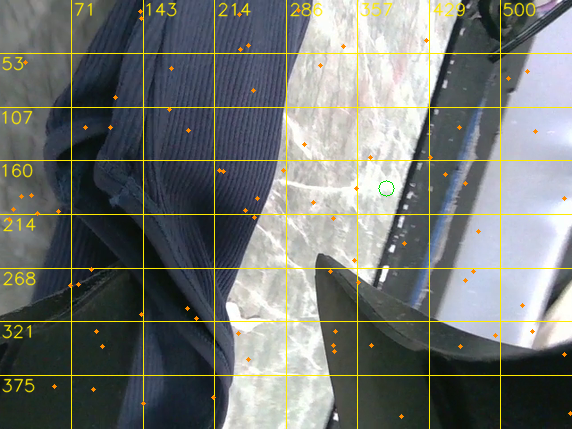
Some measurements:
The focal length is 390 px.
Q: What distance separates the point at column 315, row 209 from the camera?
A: 22.8 cm.
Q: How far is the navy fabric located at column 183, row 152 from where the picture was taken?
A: 13.4 cm.
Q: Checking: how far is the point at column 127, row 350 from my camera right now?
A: 11.7 cm.
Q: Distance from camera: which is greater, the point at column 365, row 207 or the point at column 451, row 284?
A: The point at column 451, row 284.
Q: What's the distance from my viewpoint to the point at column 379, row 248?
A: 28.8 cm.
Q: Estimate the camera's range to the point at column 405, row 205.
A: 29.6 cm.
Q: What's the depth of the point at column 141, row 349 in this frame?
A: 13.9 cm.
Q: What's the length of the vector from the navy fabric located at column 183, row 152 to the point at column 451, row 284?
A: 33.4 cm.
